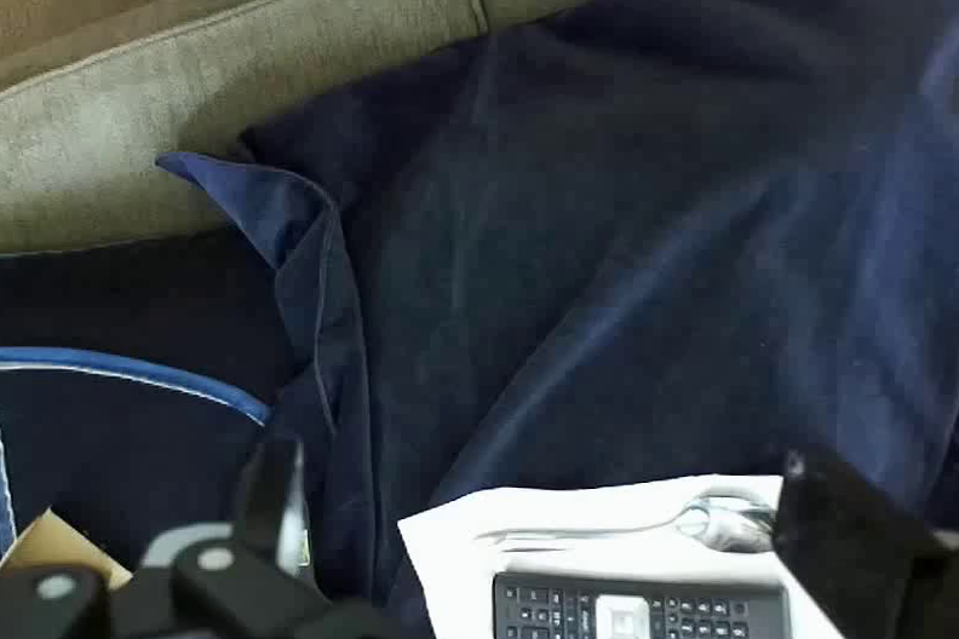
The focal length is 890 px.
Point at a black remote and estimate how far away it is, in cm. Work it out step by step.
Position in the image: (677, 621)
Opposite edges: (493, 613), (790, 632)
Size in pixels = sqrt((790 - 493)^2 + (632 - 613)^2) = 298 px
Physical size: about 19.0 cm
Depth = focal length * physical size / size in pixels = 890 * 19.0 / 298 = 56.7 cm
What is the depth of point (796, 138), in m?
0.530
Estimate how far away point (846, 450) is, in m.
0.548
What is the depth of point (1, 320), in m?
0.743
